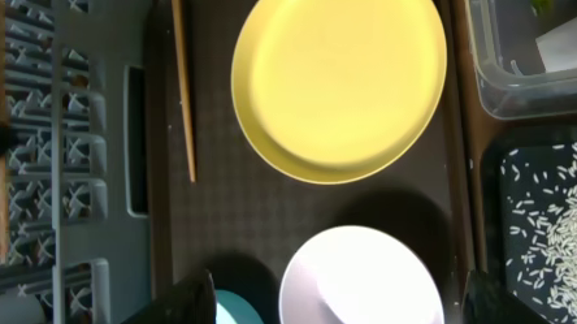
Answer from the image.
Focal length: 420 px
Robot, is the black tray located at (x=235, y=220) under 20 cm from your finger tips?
no
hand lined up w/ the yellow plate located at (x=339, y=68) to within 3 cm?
yes
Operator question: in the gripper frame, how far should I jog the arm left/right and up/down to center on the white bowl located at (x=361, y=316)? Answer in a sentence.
The gripper should go 2.0 cm to the right and 18.2 cm down.
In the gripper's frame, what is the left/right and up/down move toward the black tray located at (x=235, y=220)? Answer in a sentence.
The gripper should go 9.2 cm to the left and 14.7 cm down.
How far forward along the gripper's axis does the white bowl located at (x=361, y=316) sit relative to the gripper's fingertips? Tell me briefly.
Looks like 17.3 cm.
